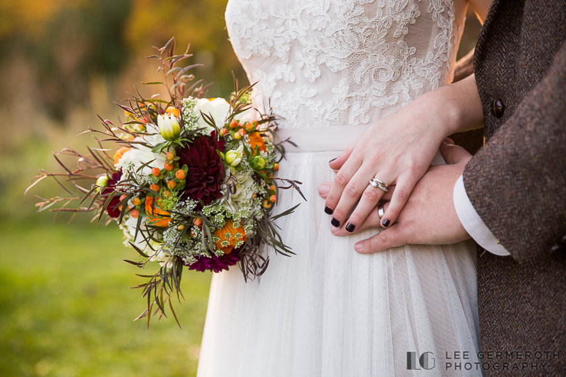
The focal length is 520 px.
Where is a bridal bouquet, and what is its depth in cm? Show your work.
Pixel: (183, 181)
Edges: (89, 129), (292, 252)
Span in pixels = sqrt((292 - 89)^2 + (252 - 129)^2) = 237 px
True span ≈ 28.7 cm
Distance from the camera = focal length * true span / span in pixels = 520 * 28.7 / 237 = 63.0 cm
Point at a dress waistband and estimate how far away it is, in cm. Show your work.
Pixel: (327, 139)
Edges: (275, 135), (439, 151)
Span in pixels = sqrt((439 - 275)^2 + (151 - 135)^2) = 165 px
True span ≈ 21.3 cm
Distance from the camera = focal length * true span / span in pixels = 520 * 21.3 / 165 = 67.1 cm
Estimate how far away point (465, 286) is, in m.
0.613
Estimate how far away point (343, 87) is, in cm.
64.3
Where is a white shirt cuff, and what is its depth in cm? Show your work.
Pixel: (474, 221)
Edges: (454, 185), (502, 256)
Span in pixels = sqrt((502 - 454)^2 + (256 - 185)^2) = 86 px
True span ≈ 8.7 cm
Distance from the camera = focal length * true span / span in pixels = 520 * 8.7 / 86 = 52.6 cm
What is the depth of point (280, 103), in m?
0.689
